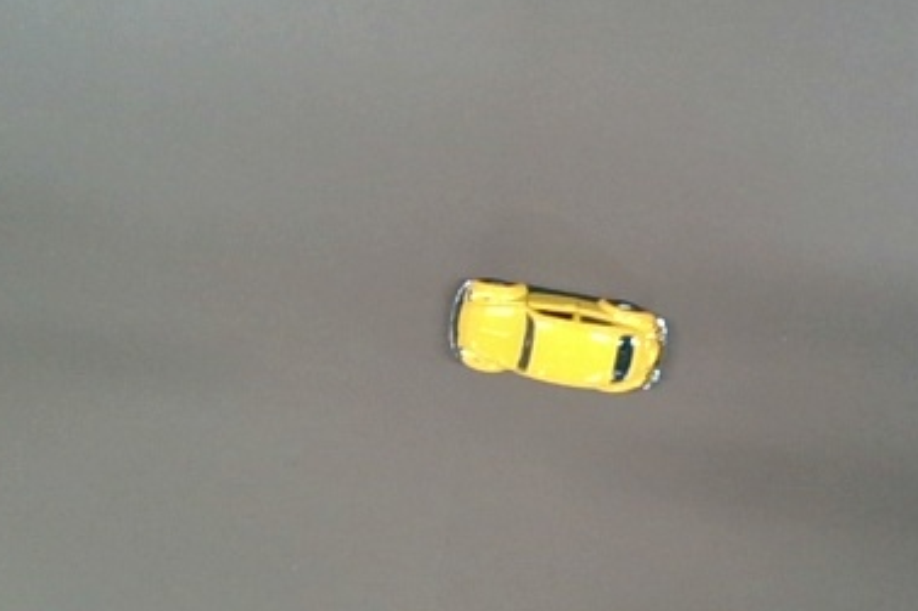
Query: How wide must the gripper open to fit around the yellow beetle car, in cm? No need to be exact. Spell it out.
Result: Five centimetres.
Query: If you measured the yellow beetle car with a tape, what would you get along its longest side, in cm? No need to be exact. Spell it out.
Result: Eleven centimetres.
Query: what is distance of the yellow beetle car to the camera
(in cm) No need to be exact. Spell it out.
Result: Forty-seven centimetres.
